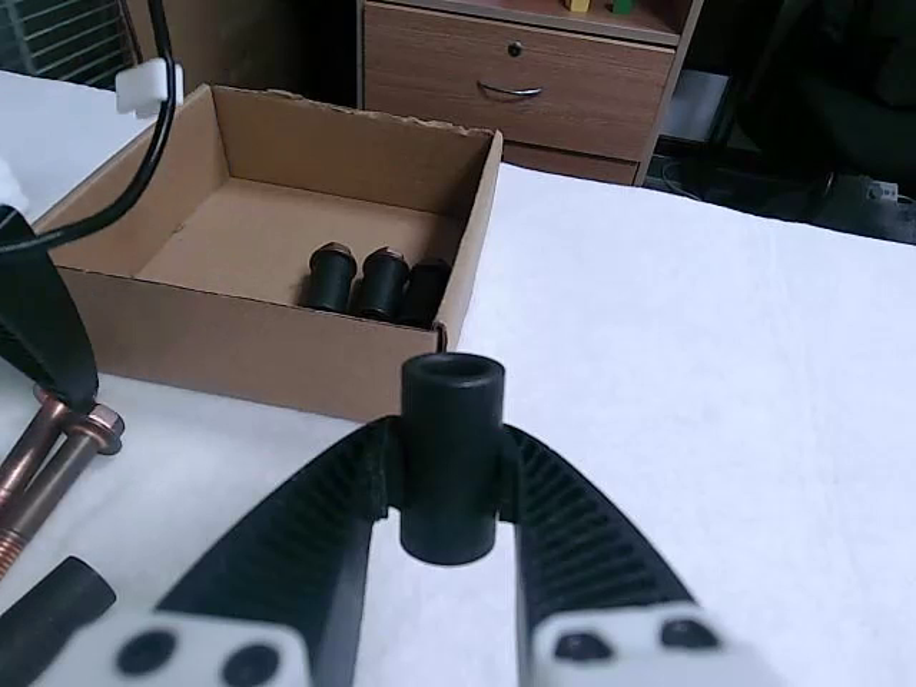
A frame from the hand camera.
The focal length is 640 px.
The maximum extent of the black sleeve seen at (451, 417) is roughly 1.7 in.
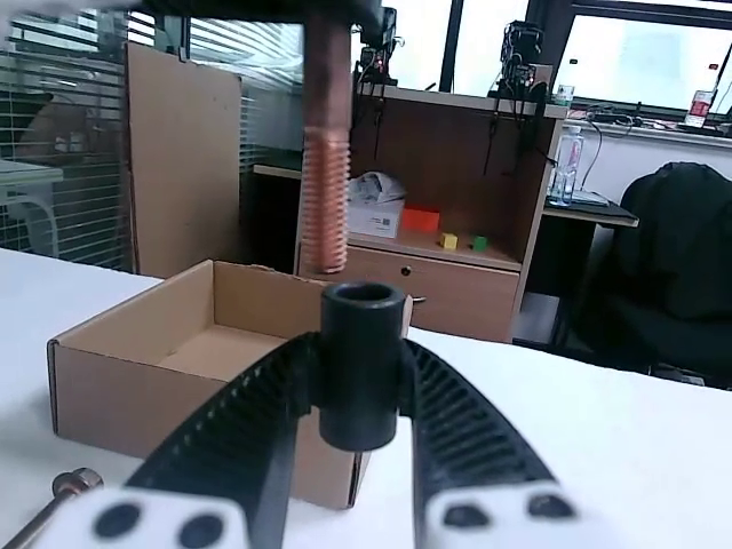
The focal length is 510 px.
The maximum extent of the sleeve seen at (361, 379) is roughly 1.6 in.
